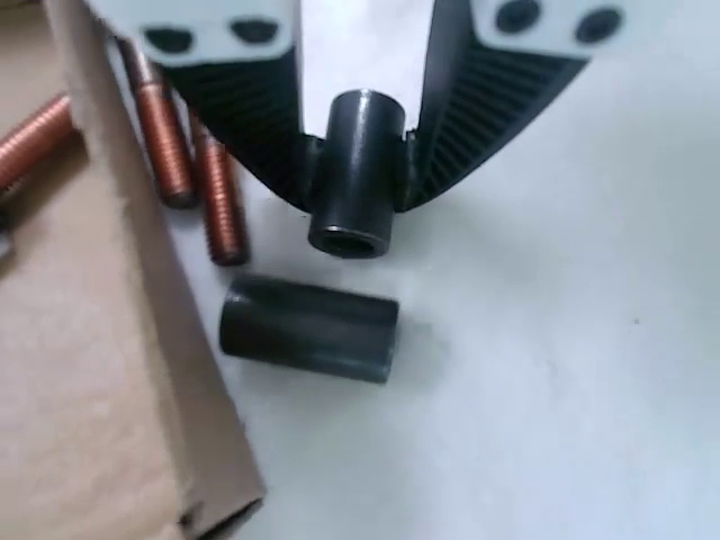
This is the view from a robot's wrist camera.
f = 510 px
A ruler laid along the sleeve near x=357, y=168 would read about 41 millimetres.
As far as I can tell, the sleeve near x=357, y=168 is 118 millimetres from the camera.
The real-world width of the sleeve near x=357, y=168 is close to 19 millimetres.
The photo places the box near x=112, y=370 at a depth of 129 millimetres.
